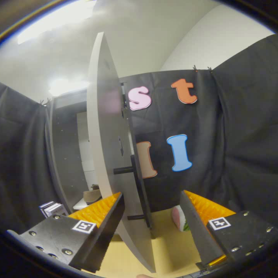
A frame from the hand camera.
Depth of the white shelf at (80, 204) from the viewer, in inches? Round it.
20

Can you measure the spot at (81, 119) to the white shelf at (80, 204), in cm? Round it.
60

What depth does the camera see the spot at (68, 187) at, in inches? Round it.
20

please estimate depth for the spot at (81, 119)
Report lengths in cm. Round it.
79

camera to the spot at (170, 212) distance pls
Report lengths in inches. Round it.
31

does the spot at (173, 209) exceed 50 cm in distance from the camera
Yep.

